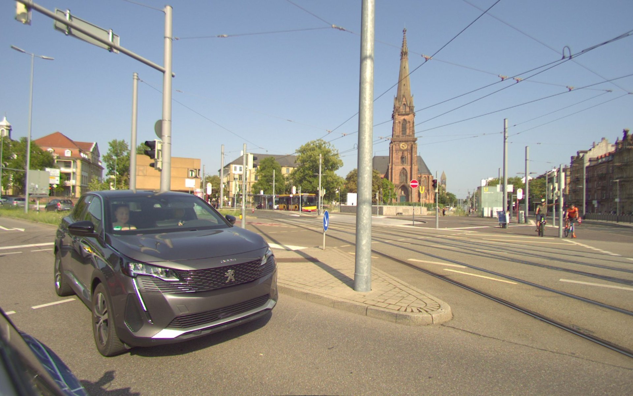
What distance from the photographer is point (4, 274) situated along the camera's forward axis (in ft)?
21.2

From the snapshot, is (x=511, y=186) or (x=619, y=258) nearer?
(x=619, y=258)

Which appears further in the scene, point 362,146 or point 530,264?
point 530,264

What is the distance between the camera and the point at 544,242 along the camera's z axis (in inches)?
563

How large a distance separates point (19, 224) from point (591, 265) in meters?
25.8

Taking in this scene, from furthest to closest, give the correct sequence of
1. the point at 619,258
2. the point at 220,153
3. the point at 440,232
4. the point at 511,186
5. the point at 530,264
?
the point at 220,153, the point at 511,186, the point at 440,232, the point at 619,258, the point at 530,264

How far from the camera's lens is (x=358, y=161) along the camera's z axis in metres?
4.93

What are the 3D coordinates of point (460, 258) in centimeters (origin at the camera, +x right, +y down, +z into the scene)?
(410, 165, 907)

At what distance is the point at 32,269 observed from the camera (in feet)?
22.7

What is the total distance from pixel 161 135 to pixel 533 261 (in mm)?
11156

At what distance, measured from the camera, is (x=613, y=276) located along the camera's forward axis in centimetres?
706

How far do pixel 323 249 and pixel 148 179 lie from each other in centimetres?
4411

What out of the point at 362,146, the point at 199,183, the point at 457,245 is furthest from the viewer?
the point at 199,183

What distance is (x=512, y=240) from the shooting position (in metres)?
15.1

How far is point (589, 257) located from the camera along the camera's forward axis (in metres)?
10.1

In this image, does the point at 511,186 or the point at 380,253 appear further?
the point at 511,186

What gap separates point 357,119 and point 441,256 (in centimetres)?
610

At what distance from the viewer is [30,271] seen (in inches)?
266

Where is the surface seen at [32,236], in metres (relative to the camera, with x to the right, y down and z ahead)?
(-10.98, 1.50, 12.92)

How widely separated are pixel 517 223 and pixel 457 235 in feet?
64.2

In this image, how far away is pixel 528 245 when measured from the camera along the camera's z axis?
13.0 meters

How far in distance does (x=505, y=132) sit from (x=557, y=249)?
14.6 metres

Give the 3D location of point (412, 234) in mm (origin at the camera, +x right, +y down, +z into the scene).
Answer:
(5301, 1930, 17211)
